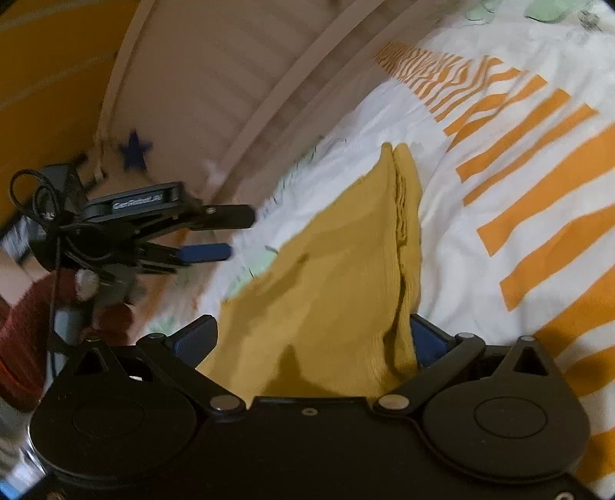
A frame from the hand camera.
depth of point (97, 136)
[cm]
Looks like 106.0 centimeters.

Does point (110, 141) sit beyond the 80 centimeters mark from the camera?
Yes.

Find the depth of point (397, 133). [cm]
Its depth is about 26.5 centimeters.

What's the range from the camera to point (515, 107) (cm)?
It's 12.2 centimeters away.

